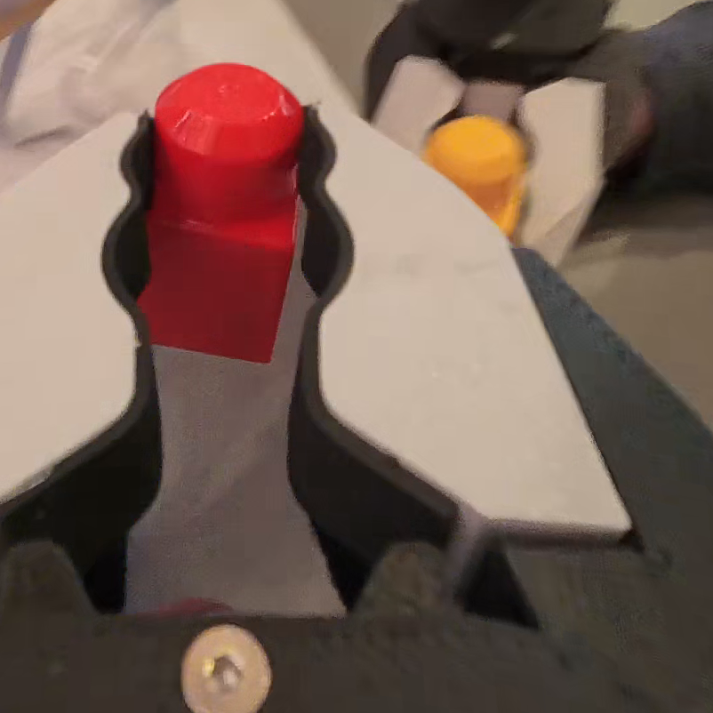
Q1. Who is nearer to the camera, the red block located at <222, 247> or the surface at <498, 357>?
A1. surface at <498, 357>

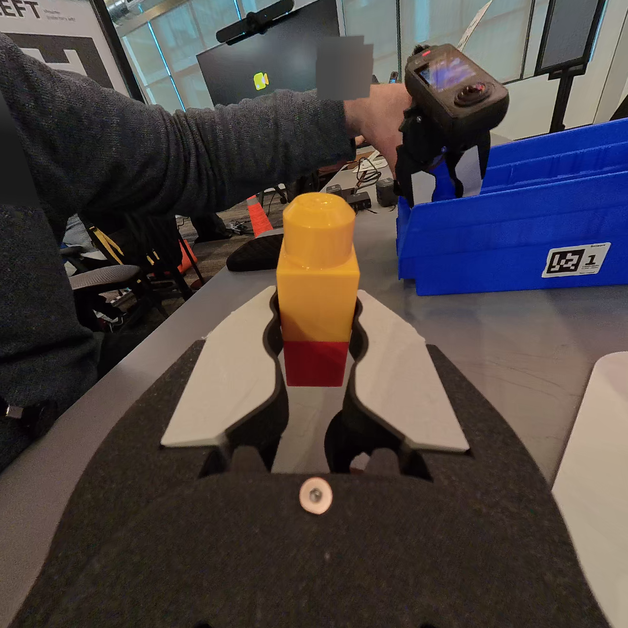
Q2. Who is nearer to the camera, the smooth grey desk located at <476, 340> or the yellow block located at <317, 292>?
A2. yellow block

